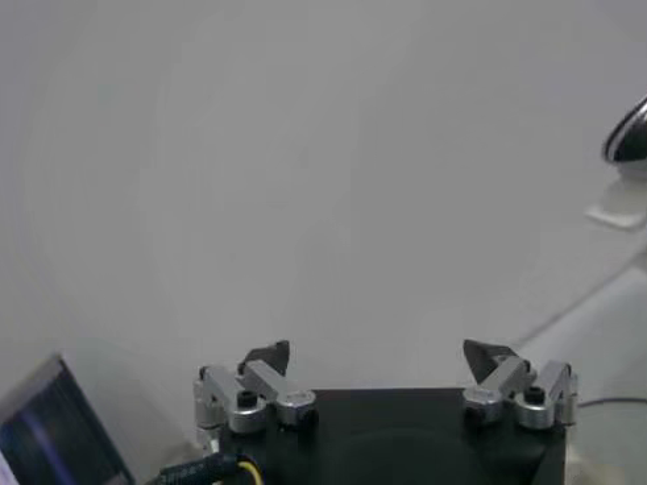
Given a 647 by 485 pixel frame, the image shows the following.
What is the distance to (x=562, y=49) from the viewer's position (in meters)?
0.585

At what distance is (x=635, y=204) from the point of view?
30.8 cm

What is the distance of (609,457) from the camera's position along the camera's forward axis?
1.233ft

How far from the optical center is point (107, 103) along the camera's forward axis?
27.12 inches

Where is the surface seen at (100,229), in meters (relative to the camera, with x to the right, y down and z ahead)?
(-0.361, -0.020, 0.728)

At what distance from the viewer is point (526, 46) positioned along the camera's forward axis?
0.591m

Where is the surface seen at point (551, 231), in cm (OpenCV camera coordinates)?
(34.0, -1.7, 62.6)

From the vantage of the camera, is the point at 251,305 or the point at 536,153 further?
the point at 251,305

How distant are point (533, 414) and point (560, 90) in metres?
0.589

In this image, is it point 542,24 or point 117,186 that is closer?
point 542,24

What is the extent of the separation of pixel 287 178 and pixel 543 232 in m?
0.393

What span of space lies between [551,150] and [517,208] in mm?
95

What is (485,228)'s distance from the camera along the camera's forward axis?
2.101ft

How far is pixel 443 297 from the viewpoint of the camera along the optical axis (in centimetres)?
66.6

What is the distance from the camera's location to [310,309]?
701mm

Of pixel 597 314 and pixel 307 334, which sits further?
pixel 307 334

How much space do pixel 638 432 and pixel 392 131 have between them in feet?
1.535

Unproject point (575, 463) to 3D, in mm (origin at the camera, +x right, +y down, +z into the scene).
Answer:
(203, 178, 334)

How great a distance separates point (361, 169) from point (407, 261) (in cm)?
15.7

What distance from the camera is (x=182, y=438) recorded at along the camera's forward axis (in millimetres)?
770

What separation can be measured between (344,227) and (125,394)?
48.7cm
